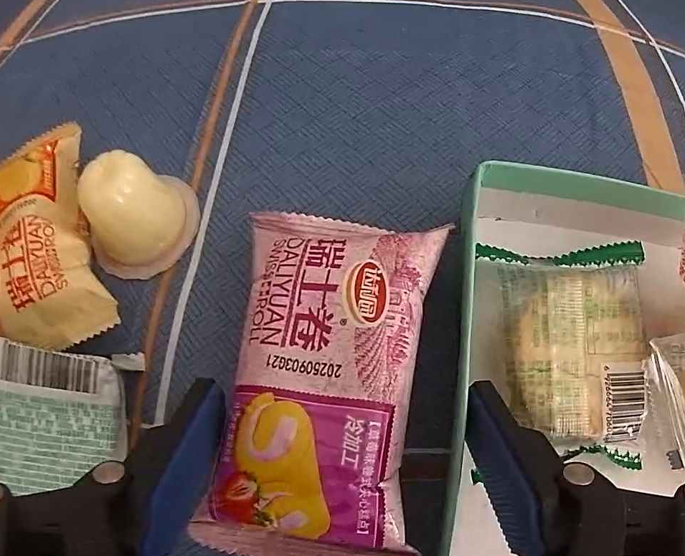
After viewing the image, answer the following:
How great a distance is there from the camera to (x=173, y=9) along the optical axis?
21.9cm

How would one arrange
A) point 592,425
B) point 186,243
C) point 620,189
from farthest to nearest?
point 186,243 → point 620,189 → point 592,425

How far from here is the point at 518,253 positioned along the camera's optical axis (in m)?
0.145

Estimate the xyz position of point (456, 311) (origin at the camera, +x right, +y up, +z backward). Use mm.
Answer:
(39, -11, -146)

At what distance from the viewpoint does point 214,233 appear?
160mm

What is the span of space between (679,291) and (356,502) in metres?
0.139

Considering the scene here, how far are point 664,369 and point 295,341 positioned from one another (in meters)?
0.107

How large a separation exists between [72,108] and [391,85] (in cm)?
16.7

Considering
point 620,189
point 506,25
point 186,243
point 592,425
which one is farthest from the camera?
point 506,25

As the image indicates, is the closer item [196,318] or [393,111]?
[196,318]

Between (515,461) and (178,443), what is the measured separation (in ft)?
0.220

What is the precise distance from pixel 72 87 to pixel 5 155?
0.178 ft

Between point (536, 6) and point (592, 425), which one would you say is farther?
point (536, 6)

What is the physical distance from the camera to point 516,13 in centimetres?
20.7

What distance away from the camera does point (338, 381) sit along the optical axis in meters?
0.104

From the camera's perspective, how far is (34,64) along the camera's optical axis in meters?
0.213

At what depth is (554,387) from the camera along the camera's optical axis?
11.2 centimetres

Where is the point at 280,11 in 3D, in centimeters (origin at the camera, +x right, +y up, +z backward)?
(-3.4, 14.7, -21.0)

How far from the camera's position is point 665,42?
0.662ft

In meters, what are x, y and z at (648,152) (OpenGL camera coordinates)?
(0.147, 0.059, -0.168)

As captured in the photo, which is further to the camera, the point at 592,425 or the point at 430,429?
the point at 430,429

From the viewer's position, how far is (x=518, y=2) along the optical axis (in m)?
0.213

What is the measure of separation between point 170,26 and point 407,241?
200 millimetres
